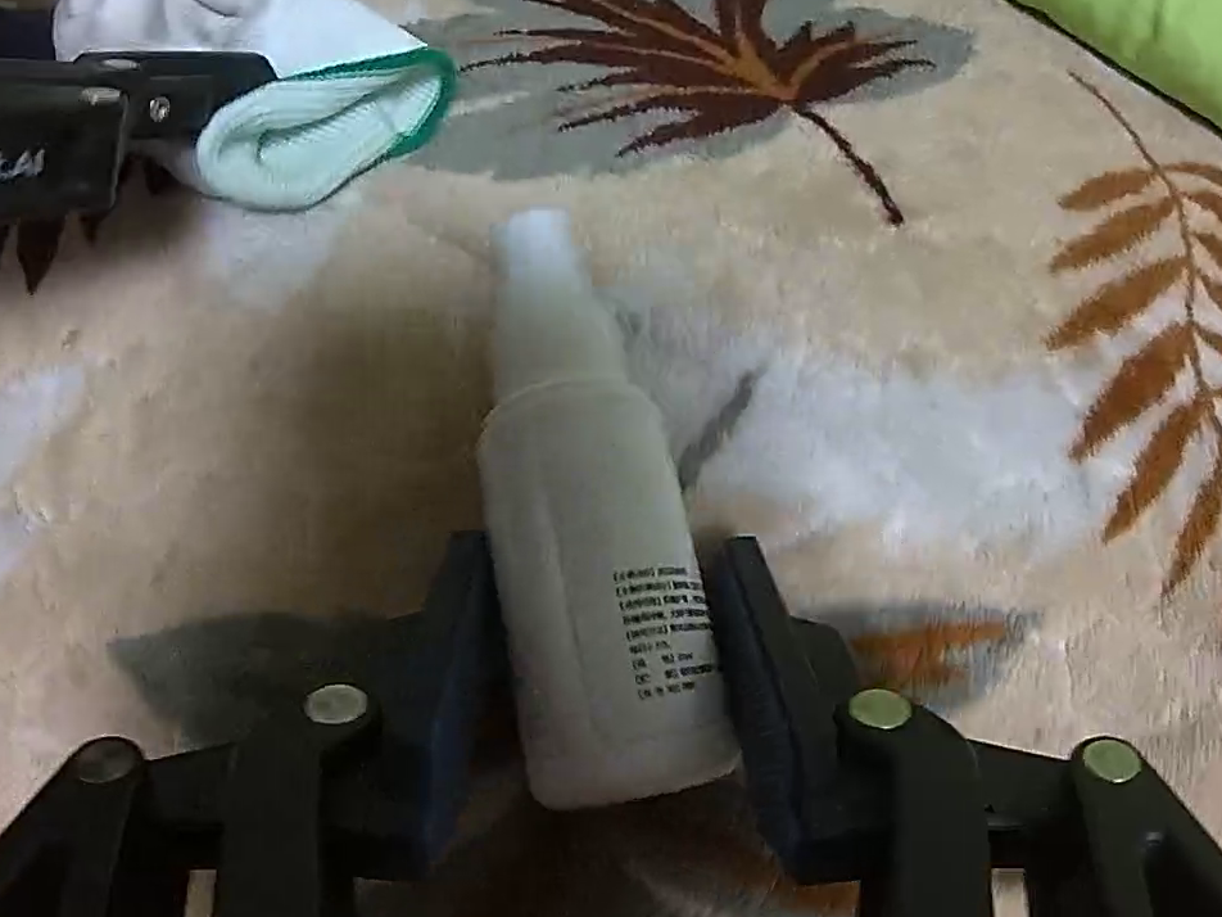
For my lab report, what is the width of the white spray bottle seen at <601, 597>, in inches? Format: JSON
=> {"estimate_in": 1.1}
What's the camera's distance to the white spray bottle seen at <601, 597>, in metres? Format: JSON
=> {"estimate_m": 0.101}
